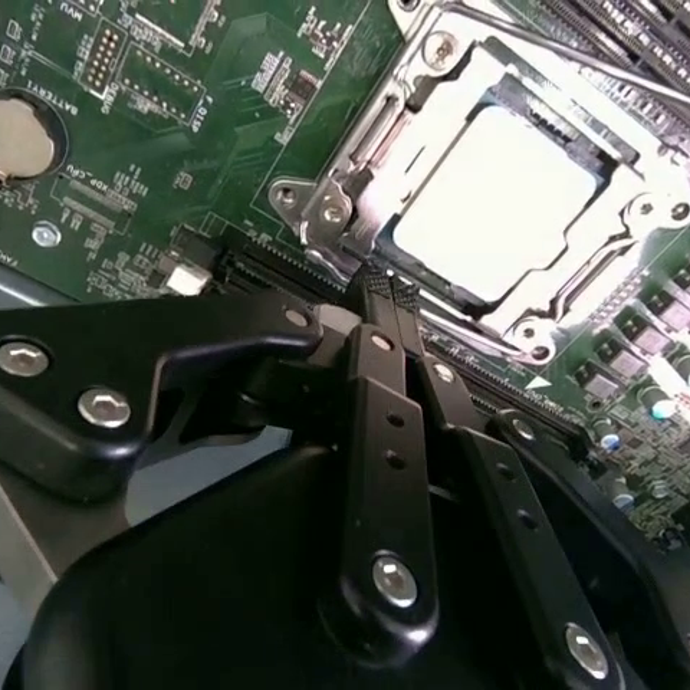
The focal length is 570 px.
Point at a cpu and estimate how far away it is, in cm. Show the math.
Position in the image: (495, 200)
Edges: (447, 279), (549, 140)
Apparent span = sqrt((549 - 447)^2 + (279 - 140)^2) = 172 px
Physical span: about 4.3 cm
Depth = focal length * physical span / apparent span = 570 * 4.3 / 172 = 14.2 cm
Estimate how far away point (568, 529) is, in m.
0.098
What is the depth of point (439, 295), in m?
0.169
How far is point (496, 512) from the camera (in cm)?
8.1
